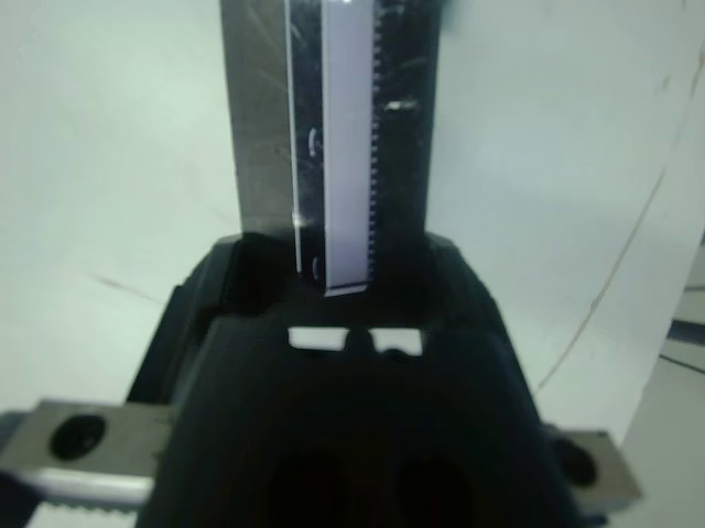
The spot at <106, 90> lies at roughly 0.148 metres from the camera.
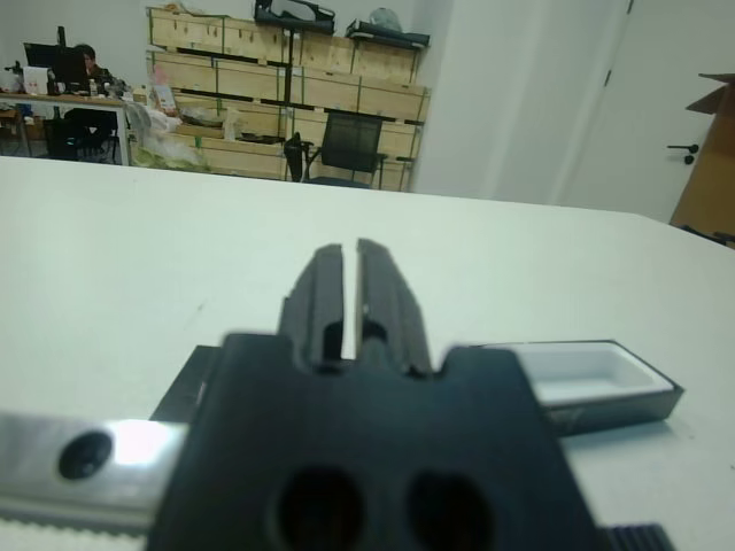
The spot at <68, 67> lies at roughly 2.459 metres from the camera.
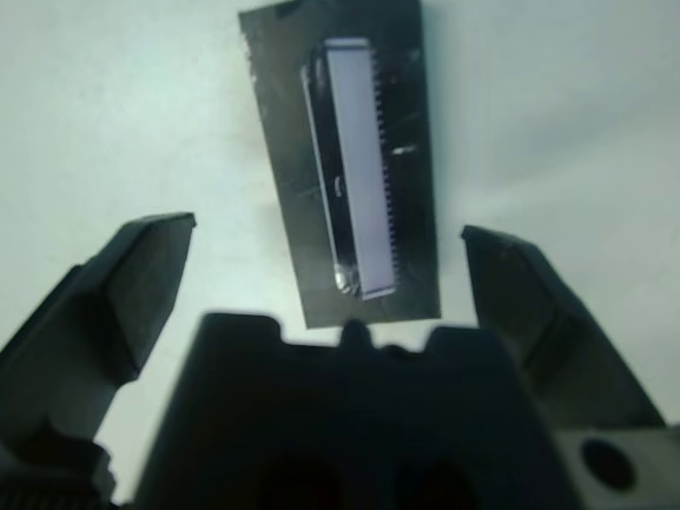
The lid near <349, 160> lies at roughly 0.117 metres from the camera.
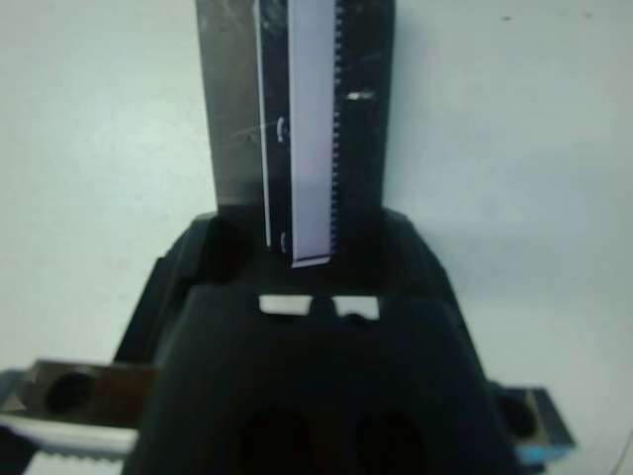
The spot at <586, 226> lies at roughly 0.120 metres from the camera.
